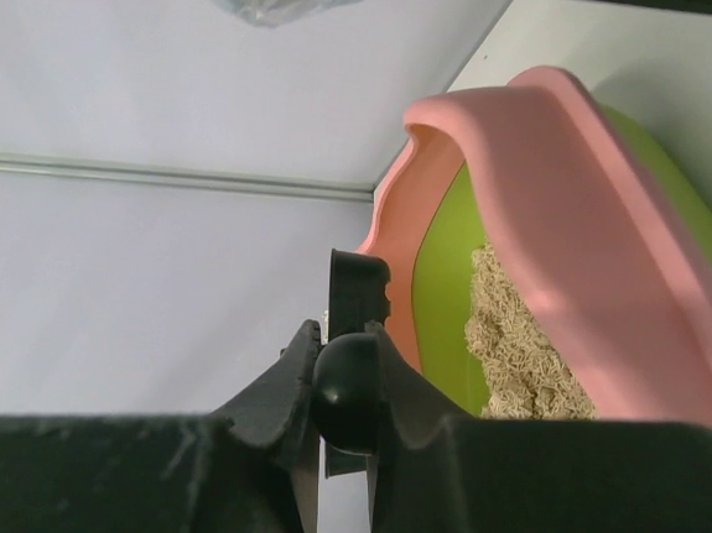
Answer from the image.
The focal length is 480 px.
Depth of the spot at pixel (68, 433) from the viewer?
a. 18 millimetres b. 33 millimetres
b
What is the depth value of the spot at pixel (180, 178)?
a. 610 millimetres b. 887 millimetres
b
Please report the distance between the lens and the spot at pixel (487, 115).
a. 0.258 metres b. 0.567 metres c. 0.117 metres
a
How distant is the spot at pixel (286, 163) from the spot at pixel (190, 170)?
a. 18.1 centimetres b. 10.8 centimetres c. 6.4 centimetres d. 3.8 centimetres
a
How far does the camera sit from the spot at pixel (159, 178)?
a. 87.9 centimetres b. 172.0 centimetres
a
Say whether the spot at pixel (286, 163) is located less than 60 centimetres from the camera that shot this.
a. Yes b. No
b
